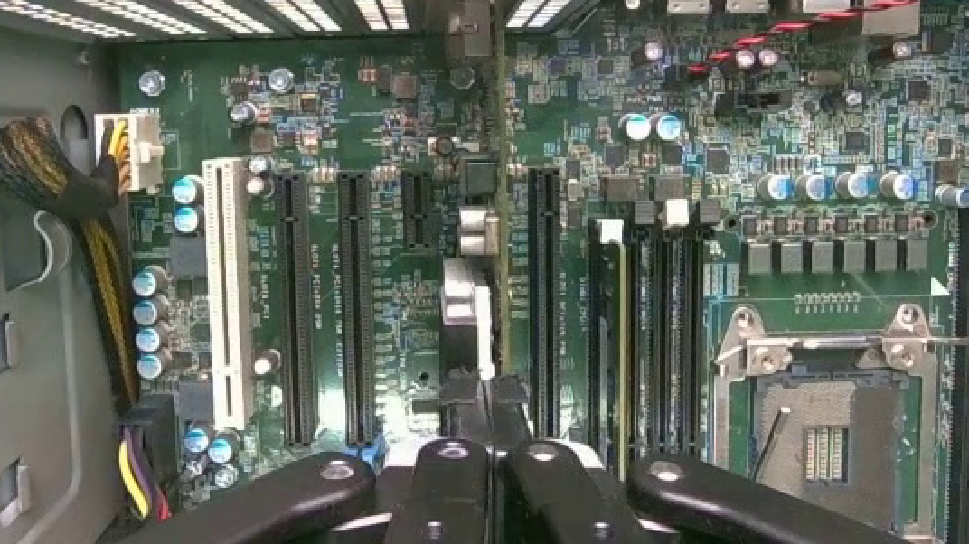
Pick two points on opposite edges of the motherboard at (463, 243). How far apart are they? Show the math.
Actual size: about 27.7 cm
Opposite edges: (131, 224), (960, 273)
Apparent size = sqrt((960 - 131)^2 + (273 - 224)^2) = 830 px
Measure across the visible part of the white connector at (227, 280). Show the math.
Actual size: about 8.5 cm
Opposite edges: (224, 158), (232, 427)
Apparent size = sqrt((232 - 224)^2 + (427 - 158)^2) = 269 px
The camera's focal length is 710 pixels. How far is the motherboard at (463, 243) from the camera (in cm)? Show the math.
Distance = focal length * actual size / apparent size = 710 * 27.7 / 830 = 23.7 cm
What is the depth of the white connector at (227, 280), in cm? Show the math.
Distance = focal length * actual size / apparent size = 710 * 8.5 / 269 = 22.4 cm
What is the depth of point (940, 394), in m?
0.24
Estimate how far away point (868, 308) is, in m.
0.24
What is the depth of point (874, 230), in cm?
23.4
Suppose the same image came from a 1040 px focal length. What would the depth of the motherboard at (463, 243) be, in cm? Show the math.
Distance = focal length * actual size / apparent size = 1040 * 27.7 / 830 = 34.7 cm
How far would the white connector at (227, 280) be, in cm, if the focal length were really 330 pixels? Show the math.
Distance = focal length * actual size / apparent size = 330 * 8.5 / 269 = 10.4 cm
